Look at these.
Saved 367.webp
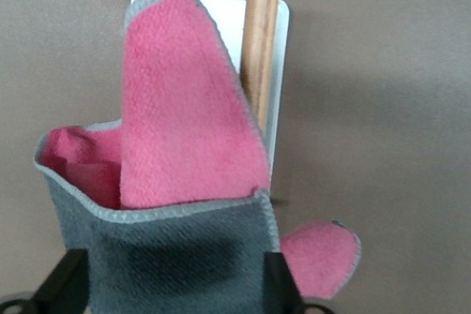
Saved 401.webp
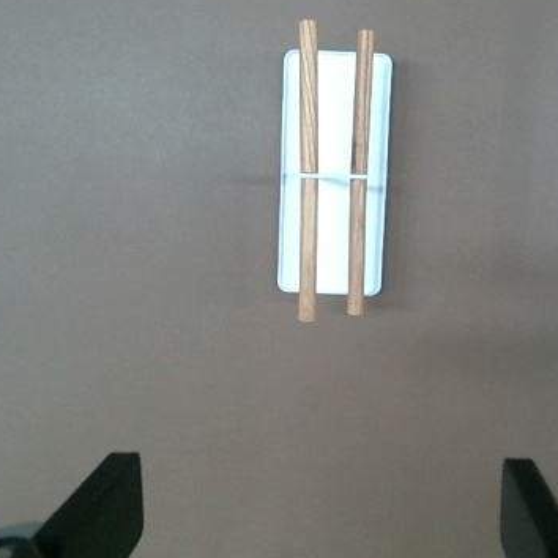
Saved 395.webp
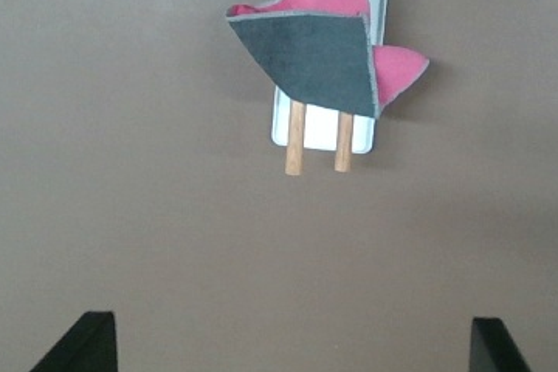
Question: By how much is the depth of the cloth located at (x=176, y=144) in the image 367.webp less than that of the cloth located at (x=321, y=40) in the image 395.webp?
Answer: 32.8 centimeters

